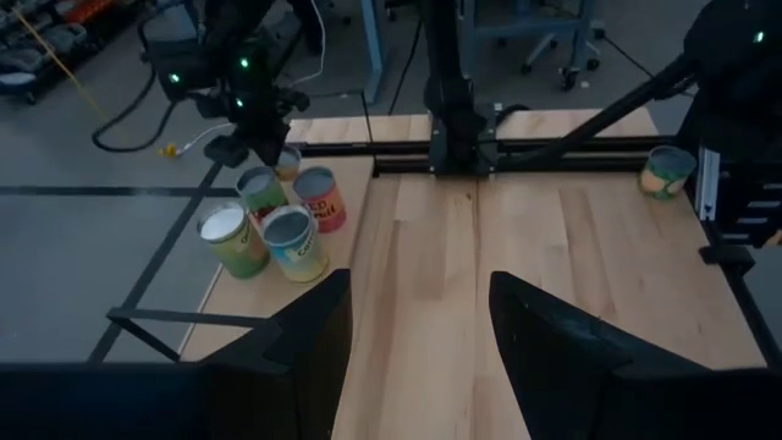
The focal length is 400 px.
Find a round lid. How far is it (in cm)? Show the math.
Position in the image: (224, 220)
Edge pixels: (201, 233), (243, 211)
Apparent span = √((243 − 201)² + (233 − 211)²) = 47 px
Physical span ≈ 6.2 cm
Depth = focal length × physical span / apparent span = 400 × 6.2 / 47 = 52.8 cm
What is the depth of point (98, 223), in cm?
210.5
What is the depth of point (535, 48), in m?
2.469
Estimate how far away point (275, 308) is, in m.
0.550
